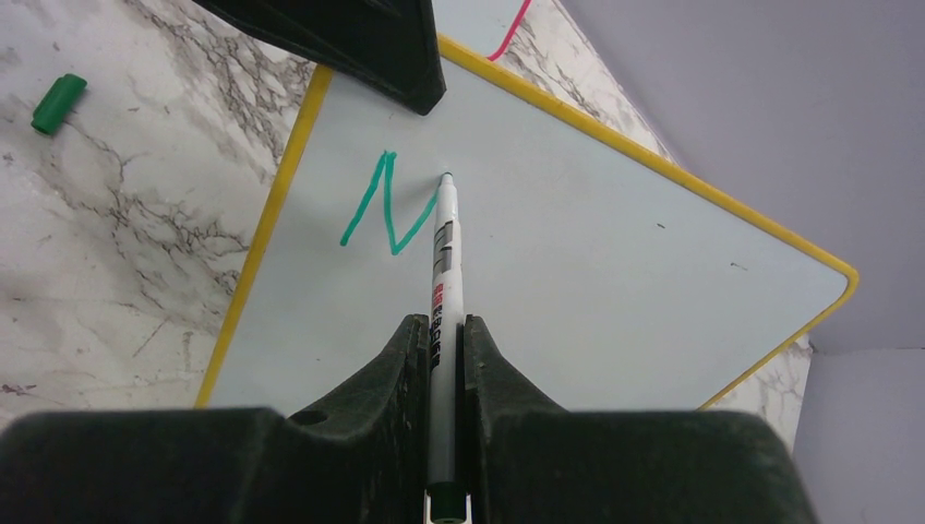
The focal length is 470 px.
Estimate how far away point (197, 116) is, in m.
0.34
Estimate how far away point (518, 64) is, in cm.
53.3
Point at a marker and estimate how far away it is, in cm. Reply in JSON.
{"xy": [447, 317], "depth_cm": 14.0}
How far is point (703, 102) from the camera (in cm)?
60.1
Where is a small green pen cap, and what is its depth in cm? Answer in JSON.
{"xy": [49, 114], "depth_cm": 29.1}
